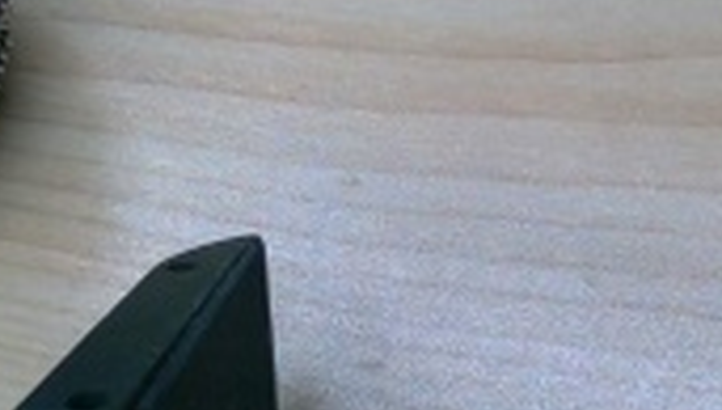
> depth from camera for point 399,386
A: 21 millimetres
B: 36 millimetres
C: 62 millimetres
D: 107 millimetres
D
> Report the depth value at point 563,205.
A: 118 millimetres
B: 64 millimetres
A
> Checking: how far is point 648,348 from my camera right now?
A: 106 millimetres
B: 64 millimetres
A
> Depth of point 111,213 from the viewer?
A: 194 millimetres
B: 125 millimetres
C: 80 millimetres
D: 303 millimetres
B
> What's the depth of point 297,171 in this frame?
A: 45 millimetres
B: 209 millimetres
C: 75 millimetres
D: 125 millimetres
D
